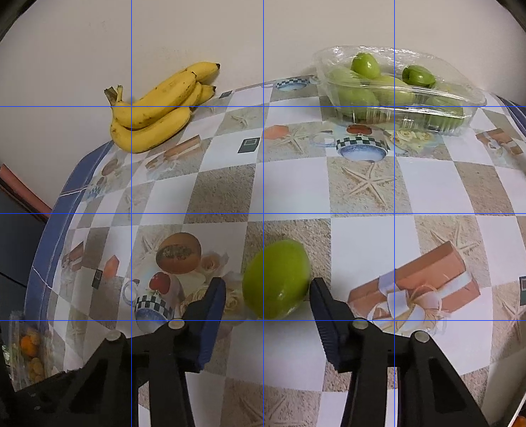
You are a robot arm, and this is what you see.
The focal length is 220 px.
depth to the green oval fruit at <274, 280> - 11.3 centimetres
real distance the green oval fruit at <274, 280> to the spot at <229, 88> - 33.9 centimetres
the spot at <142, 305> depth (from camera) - 16.6 centimetres
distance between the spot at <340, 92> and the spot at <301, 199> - 11.6 centimetres
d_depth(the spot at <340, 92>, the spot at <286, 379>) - 6.9 centimetres
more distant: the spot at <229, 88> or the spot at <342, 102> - the spot at <229, 88>
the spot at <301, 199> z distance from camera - 17.3 centimetres
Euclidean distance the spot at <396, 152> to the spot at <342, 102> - 7.2 centimetres
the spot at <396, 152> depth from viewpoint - 16.9 centimetres
